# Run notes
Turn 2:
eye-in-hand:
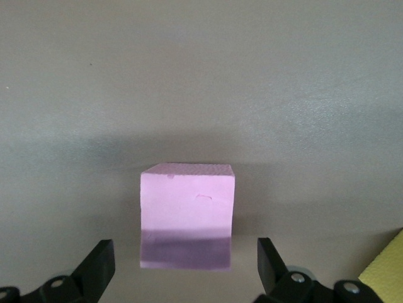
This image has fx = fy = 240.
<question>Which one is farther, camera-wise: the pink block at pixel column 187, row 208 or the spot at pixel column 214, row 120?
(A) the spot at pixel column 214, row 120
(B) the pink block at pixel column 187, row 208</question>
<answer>(A)</answer>
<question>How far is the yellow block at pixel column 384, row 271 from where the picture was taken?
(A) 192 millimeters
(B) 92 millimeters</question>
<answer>(A)</answer>
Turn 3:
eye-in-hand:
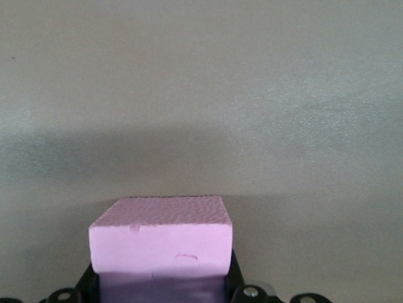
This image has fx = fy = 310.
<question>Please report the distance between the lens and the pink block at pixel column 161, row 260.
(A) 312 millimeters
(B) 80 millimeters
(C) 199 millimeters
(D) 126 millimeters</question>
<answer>(D)</answer>
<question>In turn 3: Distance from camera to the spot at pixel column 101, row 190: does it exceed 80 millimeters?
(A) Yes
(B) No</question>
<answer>(A)</answer>
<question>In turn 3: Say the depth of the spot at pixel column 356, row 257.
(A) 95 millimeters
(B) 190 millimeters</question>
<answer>(B)</answer>
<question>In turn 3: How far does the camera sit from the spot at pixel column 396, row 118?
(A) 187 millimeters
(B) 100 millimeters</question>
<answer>(A)</answer>
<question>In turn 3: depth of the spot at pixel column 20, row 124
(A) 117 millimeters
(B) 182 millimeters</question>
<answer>(B)</answer>
